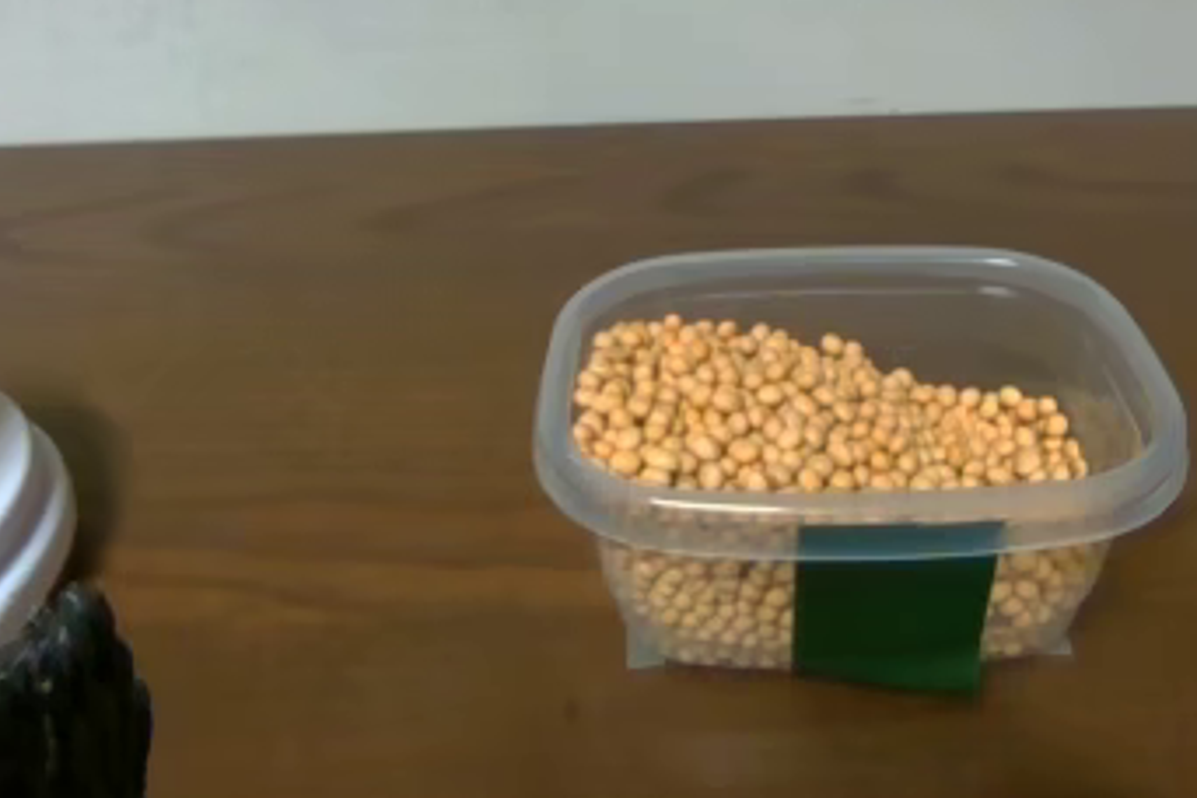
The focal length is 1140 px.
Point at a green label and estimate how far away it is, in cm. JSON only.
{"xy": [890, 582], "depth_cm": 25.9}
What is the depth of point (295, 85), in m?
0.59
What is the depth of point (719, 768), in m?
0.28
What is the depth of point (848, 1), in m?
0.57
